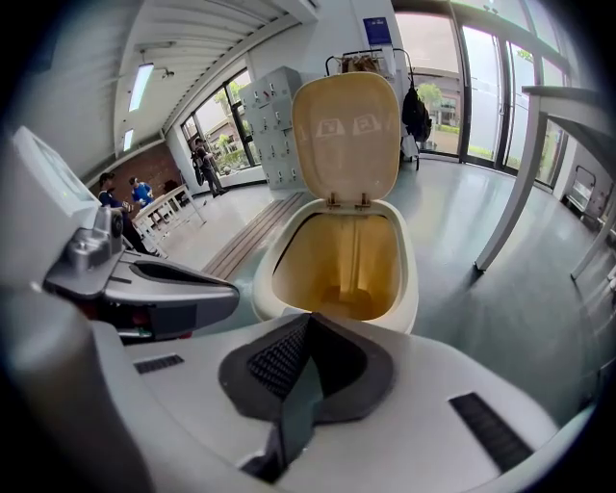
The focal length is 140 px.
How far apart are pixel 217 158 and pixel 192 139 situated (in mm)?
1281

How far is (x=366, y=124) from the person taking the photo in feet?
0.67

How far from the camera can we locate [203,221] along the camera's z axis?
2264 millimetres

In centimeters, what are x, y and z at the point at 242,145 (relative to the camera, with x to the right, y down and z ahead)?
(-164.3, -232.3, 298.8)

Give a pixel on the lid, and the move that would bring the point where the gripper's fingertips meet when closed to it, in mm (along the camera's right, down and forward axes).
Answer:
[346,134], offset (74, -246, 118)

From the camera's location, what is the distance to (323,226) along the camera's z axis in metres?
0.35

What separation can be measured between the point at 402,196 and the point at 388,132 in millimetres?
1056

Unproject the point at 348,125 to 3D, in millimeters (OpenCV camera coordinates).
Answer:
(70, -205, 213)

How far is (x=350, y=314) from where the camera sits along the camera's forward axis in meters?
0.46

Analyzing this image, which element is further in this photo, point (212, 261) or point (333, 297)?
point (212, 261)

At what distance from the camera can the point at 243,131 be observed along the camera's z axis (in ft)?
8.81

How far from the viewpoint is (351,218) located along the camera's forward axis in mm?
337

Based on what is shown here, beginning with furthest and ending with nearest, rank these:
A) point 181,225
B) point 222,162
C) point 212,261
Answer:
point 222,162 → point 181,225 → point 212,261

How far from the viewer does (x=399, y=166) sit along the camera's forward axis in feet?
5.21

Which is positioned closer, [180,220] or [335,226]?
[335,226]

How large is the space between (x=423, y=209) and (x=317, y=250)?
0.96m

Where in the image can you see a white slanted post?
[522,191]

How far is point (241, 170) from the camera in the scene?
3.29 metres

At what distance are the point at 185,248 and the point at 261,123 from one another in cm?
222.0
